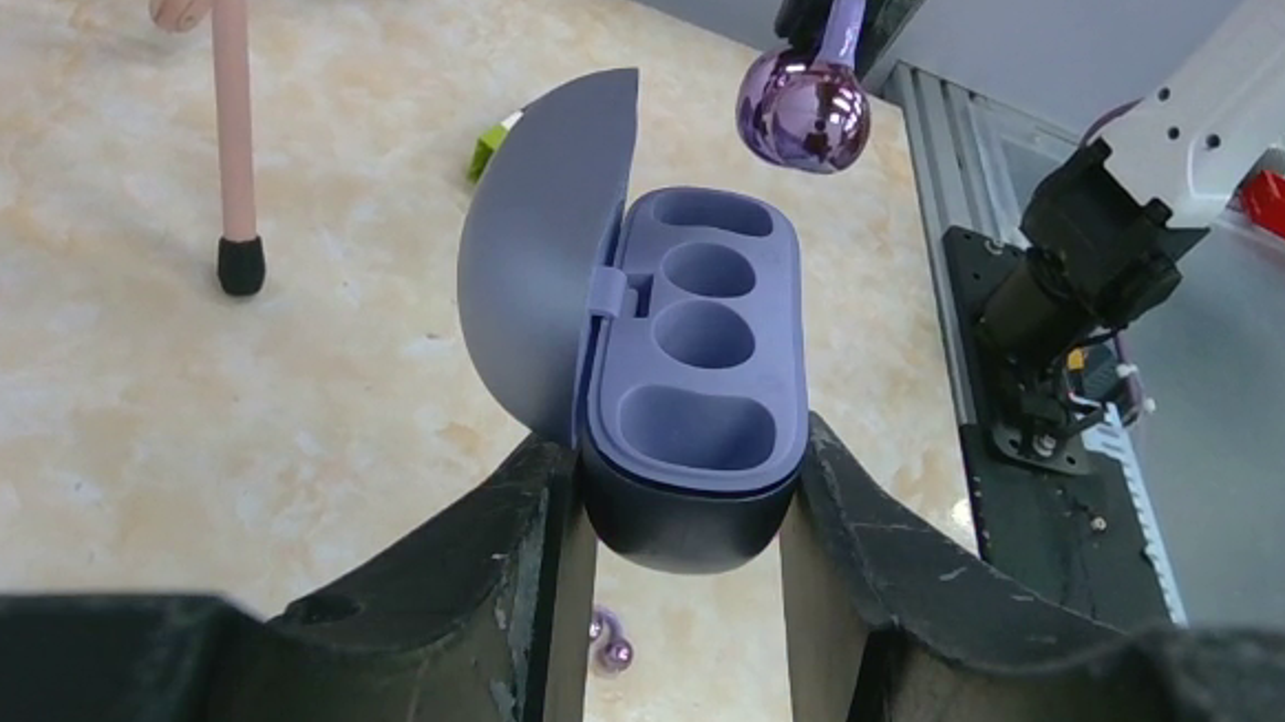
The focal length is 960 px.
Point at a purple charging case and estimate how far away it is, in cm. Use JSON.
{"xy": [632, 334], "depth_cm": 12.0}
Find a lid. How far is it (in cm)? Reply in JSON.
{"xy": [555, 184], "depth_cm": 12.2}
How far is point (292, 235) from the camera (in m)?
0.467
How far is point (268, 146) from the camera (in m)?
0.498
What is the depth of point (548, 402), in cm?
11.6
